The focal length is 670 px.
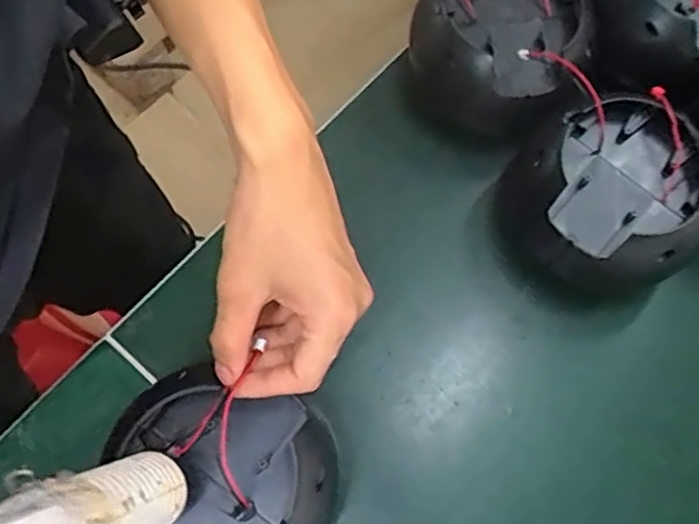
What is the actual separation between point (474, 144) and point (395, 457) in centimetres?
22.5

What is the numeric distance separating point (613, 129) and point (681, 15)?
0.104m

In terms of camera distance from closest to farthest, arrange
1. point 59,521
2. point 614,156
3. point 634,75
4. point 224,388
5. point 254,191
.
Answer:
point 59,521
point 254,191
point 224,388
point 614,156
point 634,75

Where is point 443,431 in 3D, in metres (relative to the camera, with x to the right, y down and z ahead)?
(0.063, 0.114, 0.447)

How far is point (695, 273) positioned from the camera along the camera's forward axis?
45.7 cm

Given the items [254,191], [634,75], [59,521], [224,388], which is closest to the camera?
[59,521]

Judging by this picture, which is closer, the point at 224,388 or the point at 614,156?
the point at 224,388

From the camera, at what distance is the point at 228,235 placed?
0.329 meters

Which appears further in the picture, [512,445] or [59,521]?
[512,445]

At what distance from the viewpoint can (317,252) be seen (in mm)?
327

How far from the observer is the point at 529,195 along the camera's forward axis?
1.419 feet

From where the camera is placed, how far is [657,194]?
421mm

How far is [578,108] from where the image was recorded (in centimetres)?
41.4

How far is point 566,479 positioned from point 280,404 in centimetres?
20.4

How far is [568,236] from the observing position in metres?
0.412

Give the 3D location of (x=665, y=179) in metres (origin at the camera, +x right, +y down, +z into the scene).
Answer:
(0.207, -0.054, 0.429)

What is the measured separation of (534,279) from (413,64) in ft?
0.604

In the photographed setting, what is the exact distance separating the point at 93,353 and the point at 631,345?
14.62 inches

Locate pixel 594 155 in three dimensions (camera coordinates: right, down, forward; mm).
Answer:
(162, -70, 435)

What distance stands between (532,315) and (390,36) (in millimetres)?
1266

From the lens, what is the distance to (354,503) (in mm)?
431

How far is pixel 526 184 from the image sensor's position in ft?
1.433

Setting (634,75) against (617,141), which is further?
(634,75)
